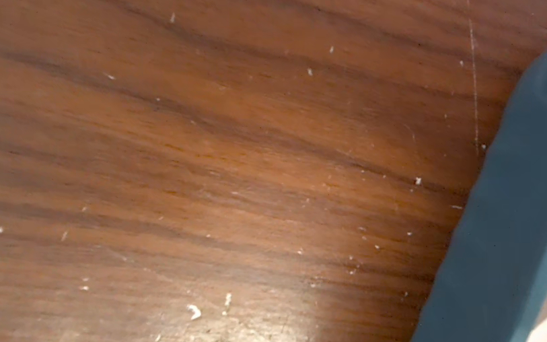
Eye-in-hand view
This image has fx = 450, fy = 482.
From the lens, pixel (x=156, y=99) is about 144 millimetres away.
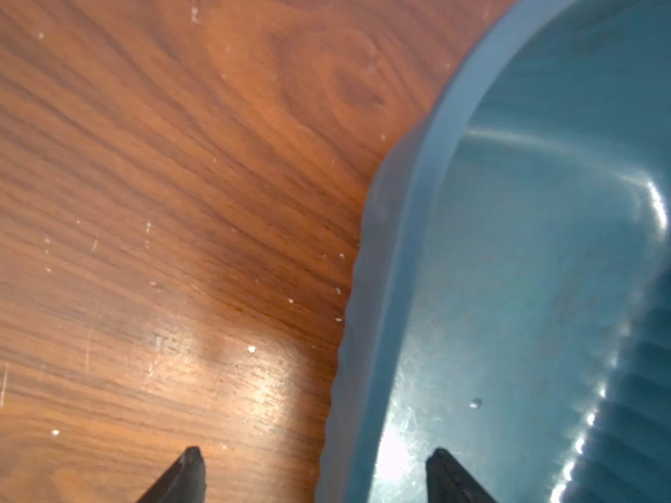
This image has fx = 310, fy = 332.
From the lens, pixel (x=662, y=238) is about 149 millimetres away.
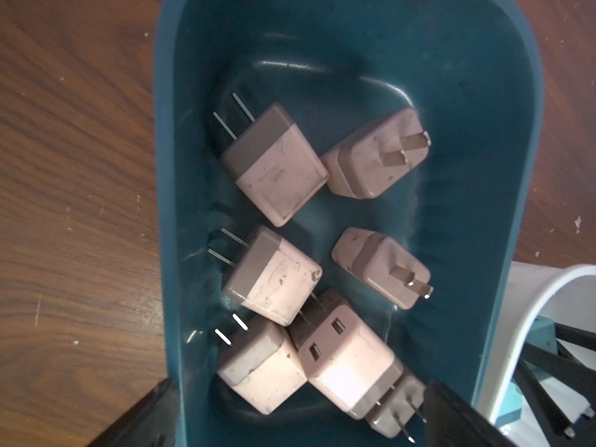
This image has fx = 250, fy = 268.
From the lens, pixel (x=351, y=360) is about 124 millimetres away.
